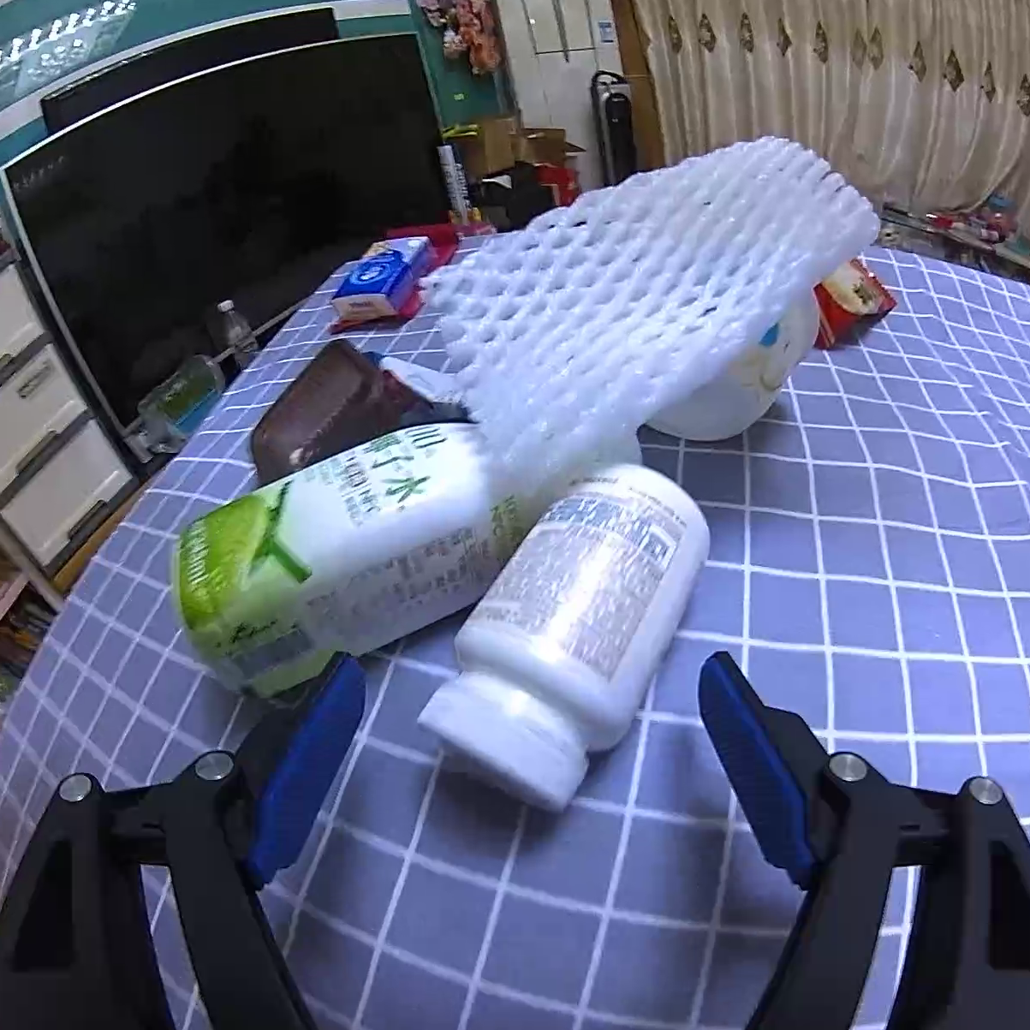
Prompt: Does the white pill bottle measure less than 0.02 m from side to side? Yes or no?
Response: no

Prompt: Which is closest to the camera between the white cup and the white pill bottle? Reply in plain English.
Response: Of the white pill bottle and the white cup, the one nearer the lens is the white pill bottle.

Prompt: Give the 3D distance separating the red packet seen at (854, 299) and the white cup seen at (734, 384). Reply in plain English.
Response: The 3D distance between the red packet and the white cup comes to 0.153 m.

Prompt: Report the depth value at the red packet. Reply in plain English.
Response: In this image, the depth of the red packet is roughly 0.234 m.

